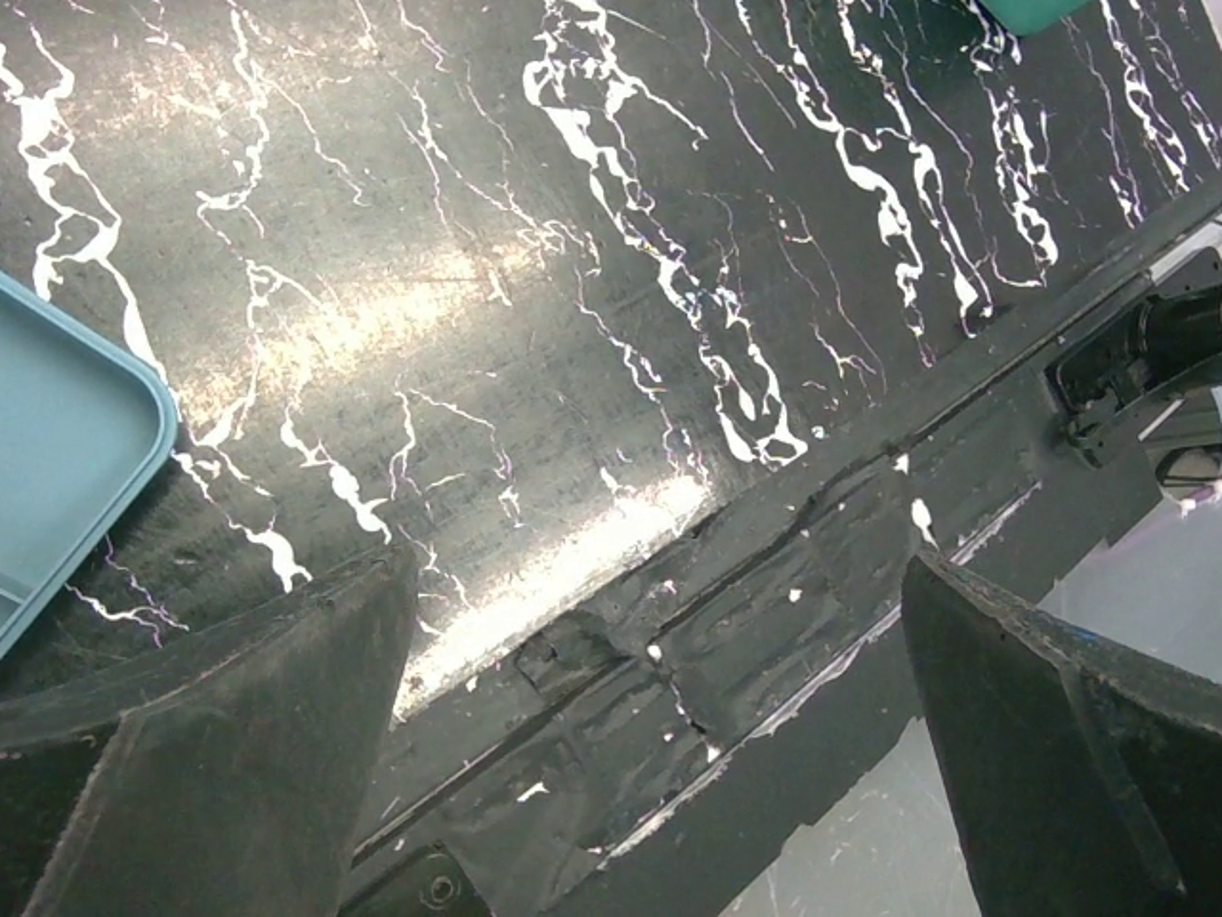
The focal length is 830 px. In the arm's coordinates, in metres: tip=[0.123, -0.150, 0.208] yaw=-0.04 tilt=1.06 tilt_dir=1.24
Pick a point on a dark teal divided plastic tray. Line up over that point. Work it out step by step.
Dark teal divided plastic tray: pixel (23, 411)
Spot straight below the gripper: (433, 563)
Offset right in the image: about -0.135 m
Offset up in the image: about 0.049 m
Image right, in the arm's axes = (cos(yaw), sin(yaw)) = (cos(-0.04), sin(-0.04)) = (0.999, -0.040)
Image up, in the arm's axes = (-sin(yaw), cos(yaw)) = (0.040, 0.999)
Move = offset right * image right + offset up * image up = -0.135 * (0.999, -0.040) + 0.049 * (0.040, 0.999) = (-0.133, 0.054) m
Goal = tip + move = (0.123, -0.150) + (-0.133, 0.054) = (-0.010, -0.096) m
Distance to move = sqrt((-0.133)^2 + 0.054^2) = 0.144 m
Lined up to begin with (within 0.02 m)? 0.144 >= 0.02, so no
